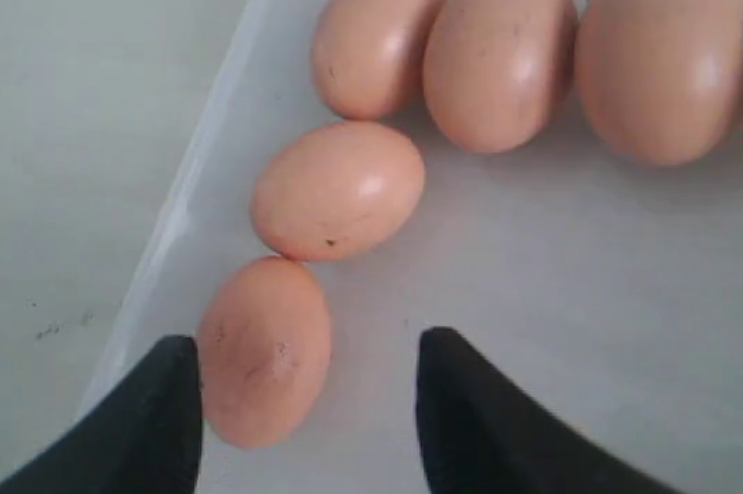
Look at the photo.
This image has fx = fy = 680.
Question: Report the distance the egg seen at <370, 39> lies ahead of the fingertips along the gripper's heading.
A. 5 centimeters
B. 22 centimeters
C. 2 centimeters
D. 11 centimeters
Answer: D

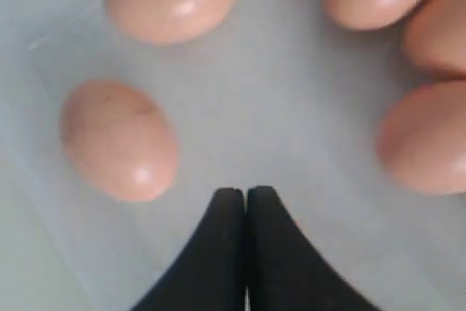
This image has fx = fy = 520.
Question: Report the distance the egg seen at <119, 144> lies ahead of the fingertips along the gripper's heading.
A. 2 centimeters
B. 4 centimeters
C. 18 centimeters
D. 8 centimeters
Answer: D

